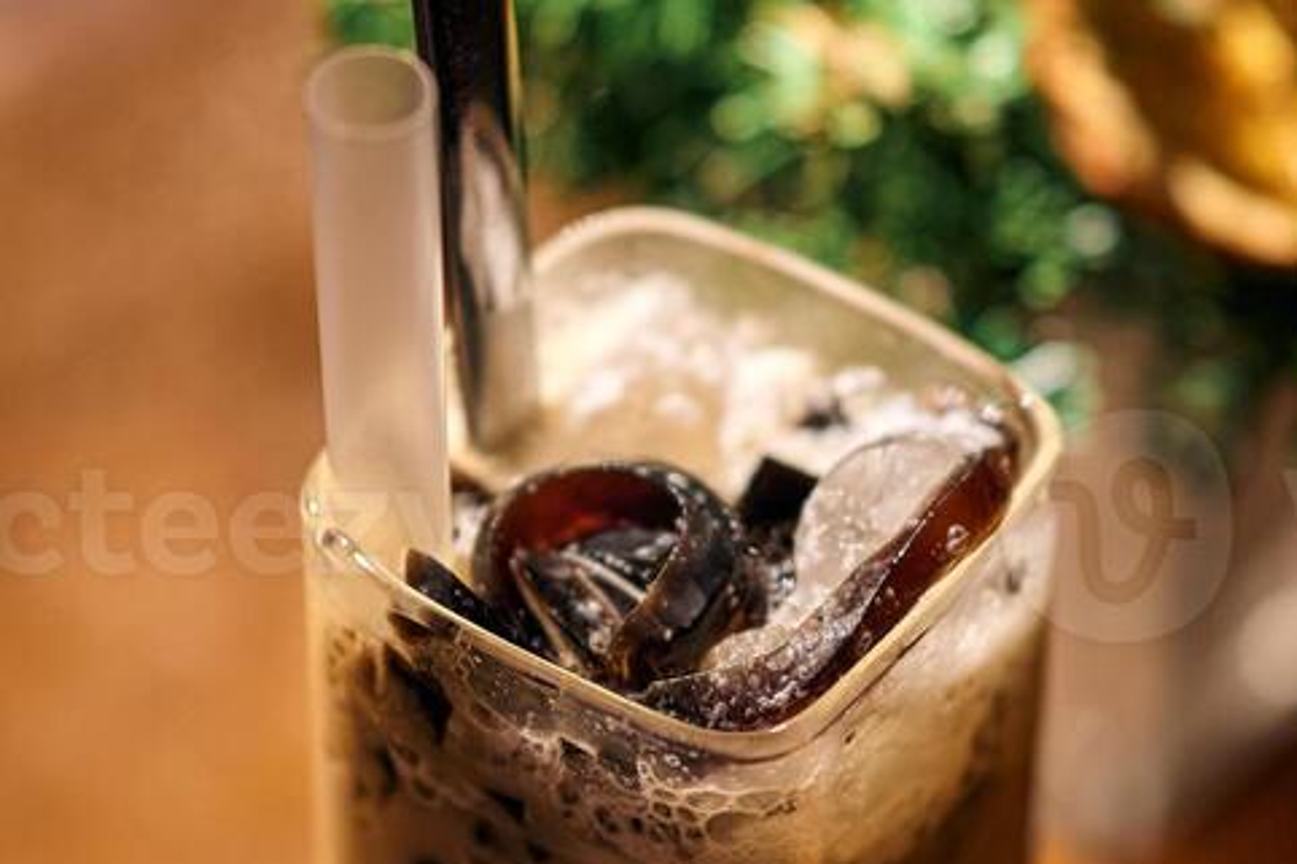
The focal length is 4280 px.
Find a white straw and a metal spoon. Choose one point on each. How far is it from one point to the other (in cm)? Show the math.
White straw: at (378, 300), depth ≈ 39.1 cm
Metal spoon: at (480, 149), depth ≈ 41.1 cm
Offset across the image ≈ 1.7 cm
Depth offset = 41.1 - 39.1 = 2.0 cm
Straight-line distance = √(offset across the image² + depth offset²) = √(1.7² + 2.0²) = 2.6 cm
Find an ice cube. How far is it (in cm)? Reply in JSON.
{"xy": [865, 507], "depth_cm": 41.8}
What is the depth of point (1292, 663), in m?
0.63
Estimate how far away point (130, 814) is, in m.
0.59
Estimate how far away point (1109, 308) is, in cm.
54.3
